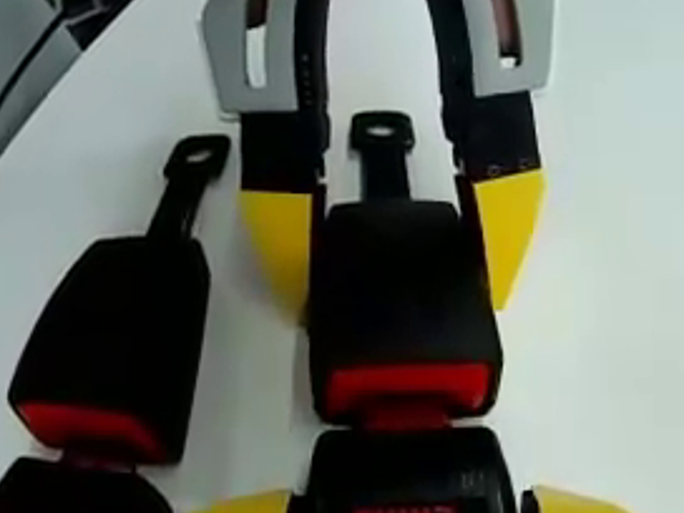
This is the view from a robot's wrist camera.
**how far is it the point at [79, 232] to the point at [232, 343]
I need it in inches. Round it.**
4 inches.

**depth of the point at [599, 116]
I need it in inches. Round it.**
10 inches.

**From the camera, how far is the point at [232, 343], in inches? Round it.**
7 inches.

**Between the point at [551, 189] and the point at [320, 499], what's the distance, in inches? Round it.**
7 inches.

